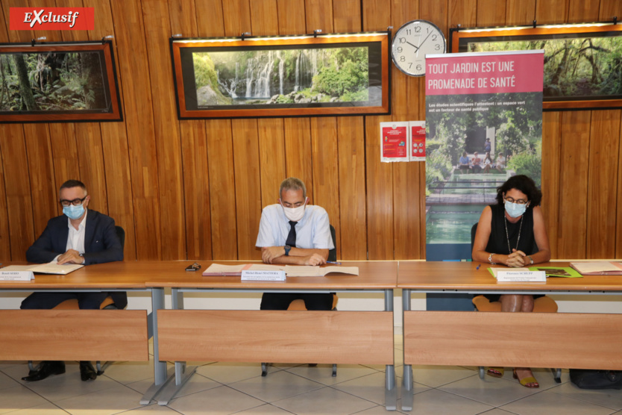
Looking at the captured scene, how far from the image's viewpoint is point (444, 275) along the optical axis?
3.18 metres

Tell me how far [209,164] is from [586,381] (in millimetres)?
3298

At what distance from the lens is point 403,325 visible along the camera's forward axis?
312 centimetres

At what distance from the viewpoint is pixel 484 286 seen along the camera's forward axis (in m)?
2.93

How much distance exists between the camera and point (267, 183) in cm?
468

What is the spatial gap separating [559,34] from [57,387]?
4505mm

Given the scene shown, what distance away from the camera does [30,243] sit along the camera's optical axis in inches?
193

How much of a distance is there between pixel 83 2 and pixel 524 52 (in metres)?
3.61

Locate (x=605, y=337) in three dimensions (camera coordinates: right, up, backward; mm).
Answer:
(1638, -718, -2971)

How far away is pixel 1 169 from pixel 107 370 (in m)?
2.24

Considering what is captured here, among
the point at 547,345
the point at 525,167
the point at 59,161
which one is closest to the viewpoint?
the point at 547,345

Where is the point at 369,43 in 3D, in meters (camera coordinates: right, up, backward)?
(0.47, 1.32, -4.33)

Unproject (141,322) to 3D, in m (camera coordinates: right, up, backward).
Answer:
(-1.04, -0.71, -3.28)

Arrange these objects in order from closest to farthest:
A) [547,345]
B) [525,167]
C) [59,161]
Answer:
[547,345] → [525,167] → [59,161]

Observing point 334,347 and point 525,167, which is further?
point 525,167

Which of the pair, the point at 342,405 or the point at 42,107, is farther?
the point at 42,107

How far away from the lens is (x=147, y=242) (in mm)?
4863

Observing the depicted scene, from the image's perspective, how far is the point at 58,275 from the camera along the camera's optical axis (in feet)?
11.1

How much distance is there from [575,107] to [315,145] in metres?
2.11

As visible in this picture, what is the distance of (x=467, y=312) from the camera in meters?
3.04

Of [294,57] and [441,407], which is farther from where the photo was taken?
[294,57]

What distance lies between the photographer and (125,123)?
473 cm

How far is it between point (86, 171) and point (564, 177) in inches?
162
